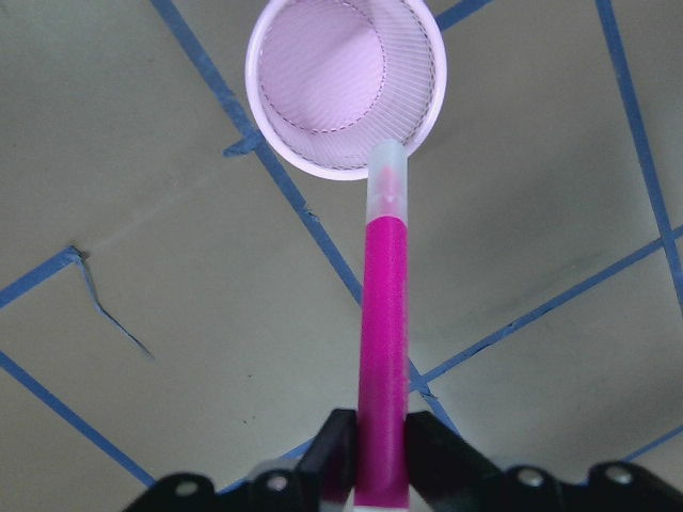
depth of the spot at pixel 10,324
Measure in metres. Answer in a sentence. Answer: From the lens, the spot at pixel 10,324 is about 0.343 m away.
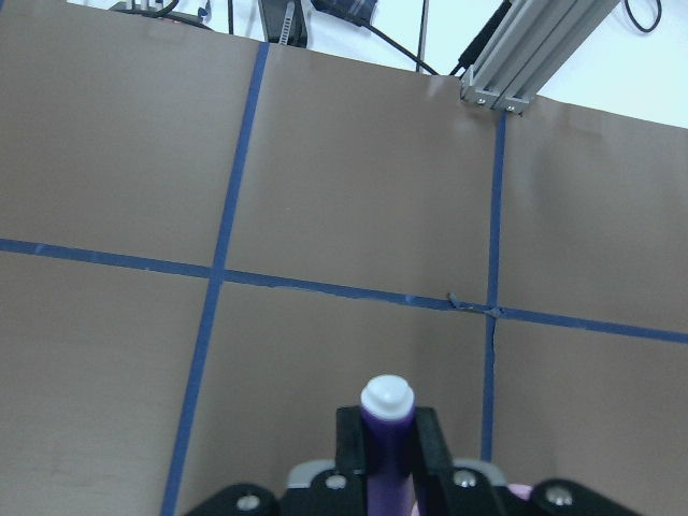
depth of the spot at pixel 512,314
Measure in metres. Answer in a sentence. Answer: From the lens, the spot at pixel 512,314 is about 0.458 m away.
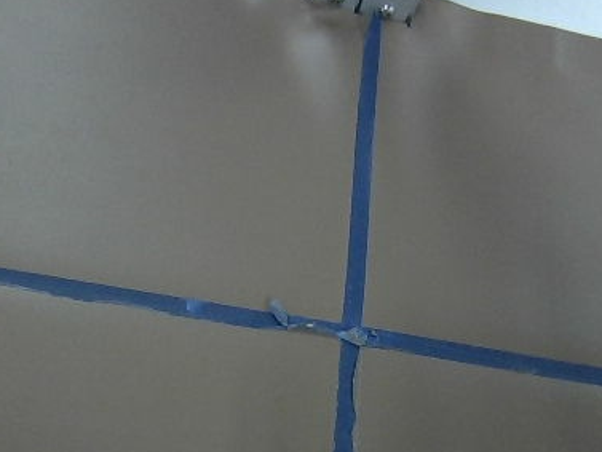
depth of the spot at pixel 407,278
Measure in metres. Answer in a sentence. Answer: From the lens, the spot at pixel 407,278 is about 0.384 m away.
